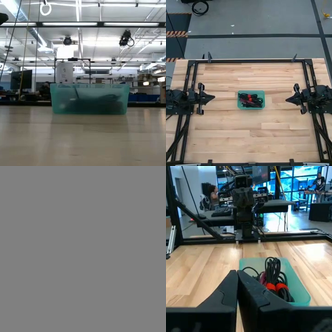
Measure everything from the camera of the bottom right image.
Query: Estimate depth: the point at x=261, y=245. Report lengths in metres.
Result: 0.705 metres.
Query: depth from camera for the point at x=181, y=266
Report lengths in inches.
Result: 20.5 inches.
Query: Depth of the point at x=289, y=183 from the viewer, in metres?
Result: 4.886 metres.
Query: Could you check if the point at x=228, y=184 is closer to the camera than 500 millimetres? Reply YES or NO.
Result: NO.
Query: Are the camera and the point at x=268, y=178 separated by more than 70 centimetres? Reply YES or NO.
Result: YES.
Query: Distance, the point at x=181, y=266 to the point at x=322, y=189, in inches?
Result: 210.6 inches.
